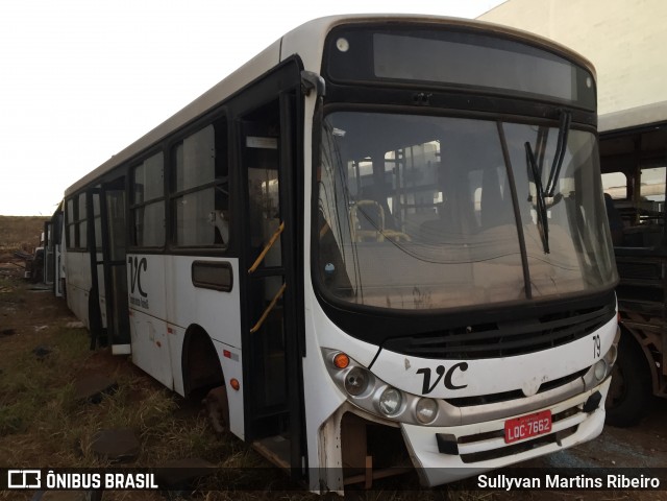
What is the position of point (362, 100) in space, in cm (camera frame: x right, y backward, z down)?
(15, -281, -80)

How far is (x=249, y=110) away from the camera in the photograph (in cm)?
345

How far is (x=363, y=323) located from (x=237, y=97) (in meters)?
1.88

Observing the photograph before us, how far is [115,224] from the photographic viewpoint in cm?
691

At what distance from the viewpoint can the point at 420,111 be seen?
2.90 meters

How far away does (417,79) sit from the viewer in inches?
115

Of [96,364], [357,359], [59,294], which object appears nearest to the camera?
[357,359]

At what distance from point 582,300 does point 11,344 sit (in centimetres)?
924

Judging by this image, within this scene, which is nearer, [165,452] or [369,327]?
[369,327]

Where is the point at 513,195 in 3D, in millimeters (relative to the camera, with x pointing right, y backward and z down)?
(1037, -3037, -316)

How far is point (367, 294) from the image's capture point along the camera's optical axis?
275 cm

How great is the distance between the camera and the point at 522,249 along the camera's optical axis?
3014mm

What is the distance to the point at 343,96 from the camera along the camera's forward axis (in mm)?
2787

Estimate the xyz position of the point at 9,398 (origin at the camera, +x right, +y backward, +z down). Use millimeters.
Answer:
(-3603, -5863, 1642)

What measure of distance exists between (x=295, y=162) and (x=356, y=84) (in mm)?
550

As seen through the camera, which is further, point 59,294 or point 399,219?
point 59,294

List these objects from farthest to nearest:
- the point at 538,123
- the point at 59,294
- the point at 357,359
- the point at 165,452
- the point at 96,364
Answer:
the point at 59,294
the point at 96,364
the point at 165,452
the point at 538,123
the point at 357,359

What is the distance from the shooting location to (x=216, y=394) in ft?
13.9

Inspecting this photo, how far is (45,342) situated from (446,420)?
27.4 ft

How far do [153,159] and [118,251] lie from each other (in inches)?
86.1

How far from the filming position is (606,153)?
5.27 metres

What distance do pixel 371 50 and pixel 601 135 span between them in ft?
9.78

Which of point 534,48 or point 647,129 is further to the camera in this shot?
point 647,129
